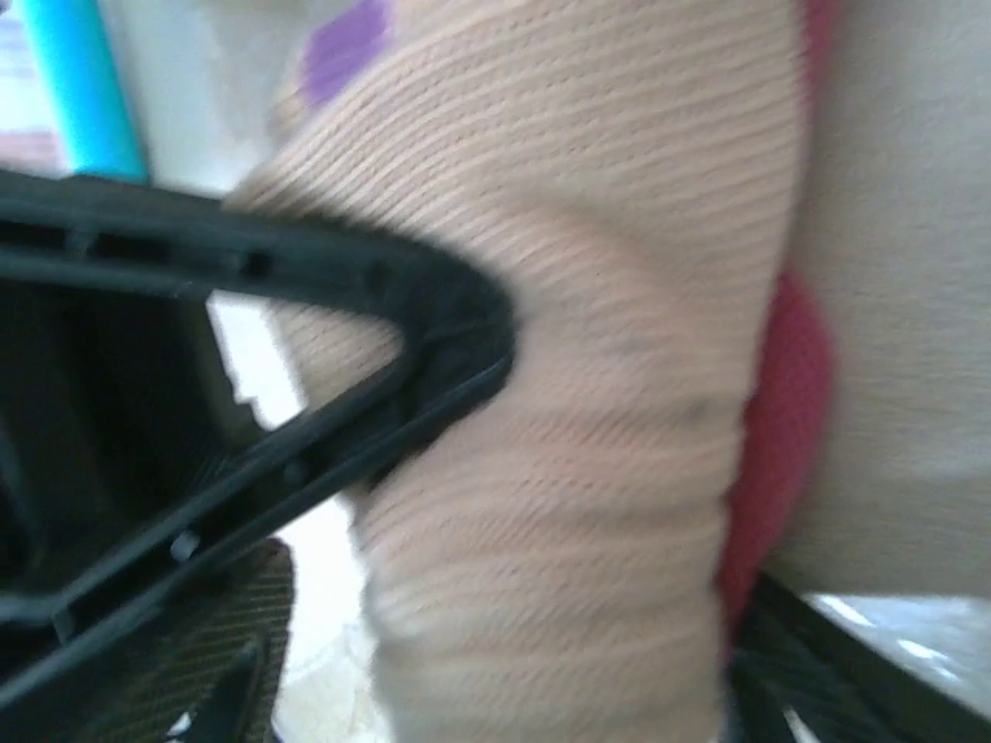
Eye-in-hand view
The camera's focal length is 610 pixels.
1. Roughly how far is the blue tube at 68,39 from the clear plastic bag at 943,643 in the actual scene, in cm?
As the crow flies, the blue tube at 68,39 to the clear plastic bag at 943,643 is 37.1 cm.
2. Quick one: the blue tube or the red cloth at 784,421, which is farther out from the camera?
Of the red cloth at 784,421 and the blue tube, the more distant from the viewpoint is the blue tube.
